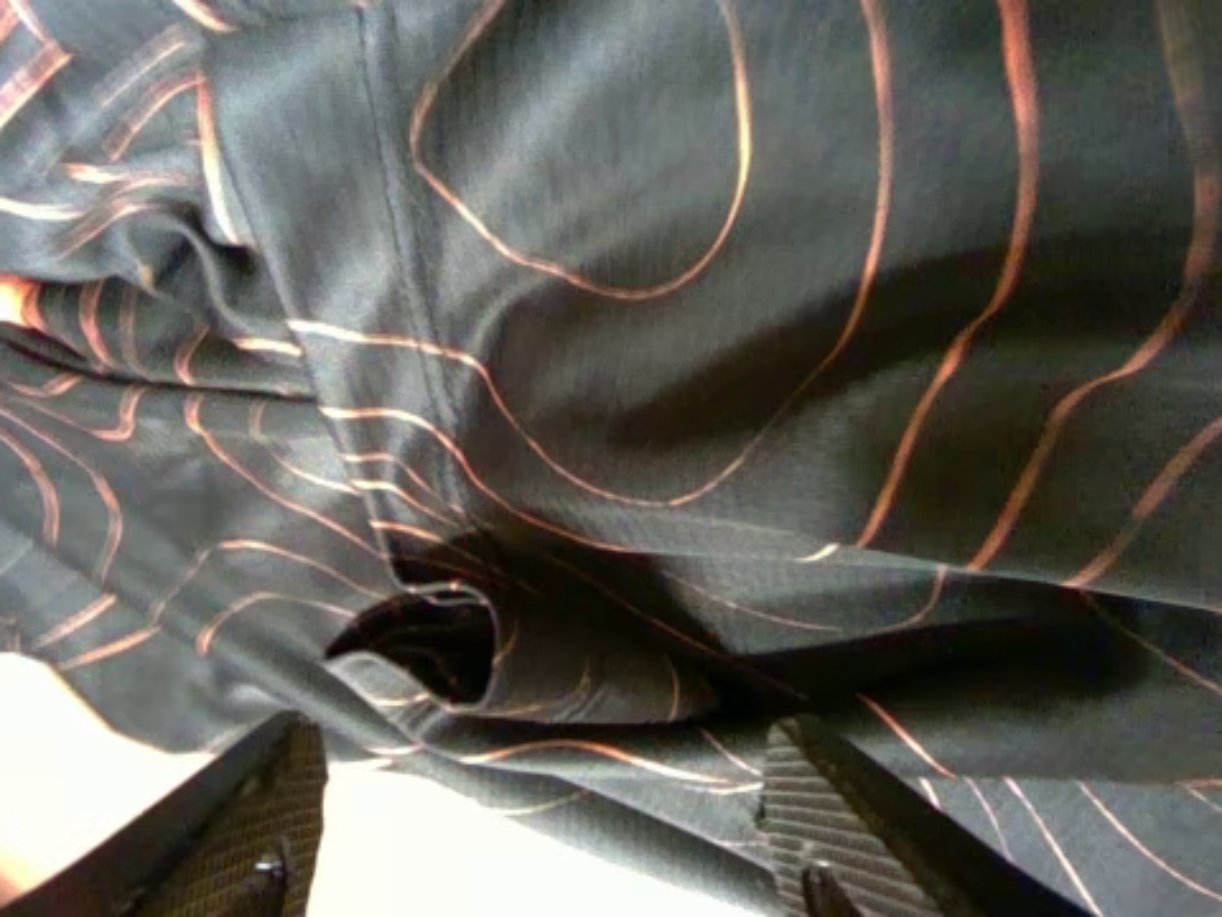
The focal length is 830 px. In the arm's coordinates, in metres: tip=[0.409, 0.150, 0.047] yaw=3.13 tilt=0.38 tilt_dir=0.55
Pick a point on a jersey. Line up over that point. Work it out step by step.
Jersey: at (757, 332)
Where the gripper would land: (621, 557)
Error right in the image ≈ 0.014 m
Error up in the image ≈ 0.036 m
Image right, in the arm's axes = (cos(yaw), sin(yaw)) = (cos(3.13), sin(3.13)) = (-1.000, 0.012)
Image up, in the arm's axes = (-sin(yaw), cos(yaw)) = (-0.012, -1.000)
Move = error right × image right + error up × image up = 0.014 × (-1.000, 0.012) + 0.036 × (-0.012, -1.000) = (-0.014, -0.036) m
Target = tip + move = (0.409, 0.150) + (-0.014, -0.036) = (0.395, 0.114) m
Distance to move = √((-0.014)² + (-0.036)²) = 0.039 m
Lined up before moving (within 0.02 m)? 0.039 ≥ 0.02, so no
